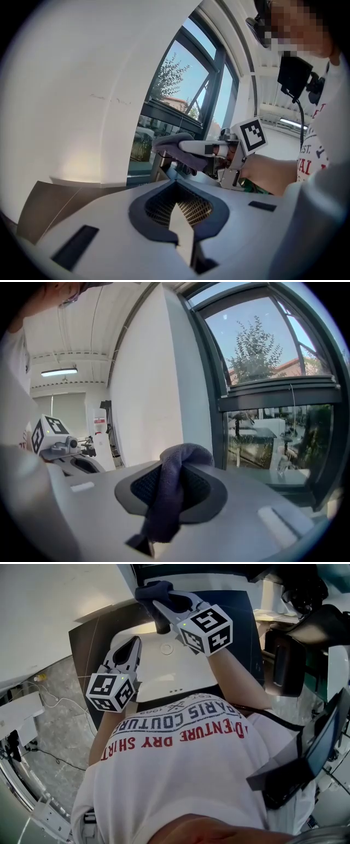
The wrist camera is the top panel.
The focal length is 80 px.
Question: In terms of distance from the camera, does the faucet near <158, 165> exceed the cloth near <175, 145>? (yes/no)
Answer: Yes

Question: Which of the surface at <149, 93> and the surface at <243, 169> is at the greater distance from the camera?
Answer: The surface at <149, 93>

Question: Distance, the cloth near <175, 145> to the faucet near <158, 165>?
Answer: 9.1cm

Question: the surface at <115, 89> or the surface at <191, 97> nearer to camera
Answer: The surface at <115, 89>

